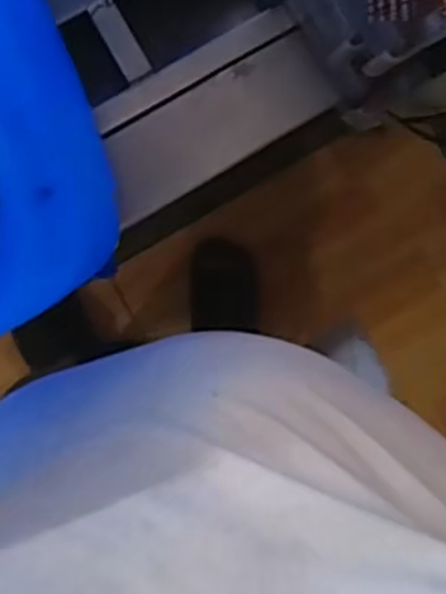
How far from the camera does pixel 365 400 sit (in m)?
0.424

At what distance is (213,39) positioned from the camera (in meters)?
0.700

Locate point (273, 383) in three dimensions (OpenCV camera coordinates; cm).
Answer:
(2.3, 3.7, 37.5)

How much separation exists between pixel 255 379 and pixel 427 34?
302mm

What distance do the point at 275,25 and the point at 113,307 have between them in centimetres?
78.0

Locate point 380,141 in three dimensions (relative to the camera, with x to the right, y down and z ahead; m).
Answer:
(0.265, -0.262, 1.318)

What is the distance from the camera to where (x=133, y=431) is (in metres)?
0.349

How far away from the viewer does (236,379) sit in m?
0.375

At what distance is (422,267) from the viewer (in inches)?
54.85

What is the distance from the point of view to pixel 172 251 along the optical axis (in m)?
1.404

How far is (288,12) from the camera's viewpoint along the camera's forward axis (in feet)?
2.296

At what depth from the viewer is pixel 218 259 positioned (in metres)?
1.348

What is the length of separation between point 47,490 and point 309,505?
10.1cm

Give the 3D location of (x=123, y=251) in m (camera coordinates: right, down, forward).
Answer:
(-0.167, -0.082, 1.373)

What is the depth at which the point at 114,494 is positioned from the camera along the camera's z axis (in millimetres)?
323

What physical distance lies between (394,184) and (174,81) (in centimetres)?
72.6

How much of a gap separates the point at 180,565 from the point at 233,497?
0.031m

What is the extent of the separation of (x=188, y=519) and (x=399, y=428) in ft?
0.459
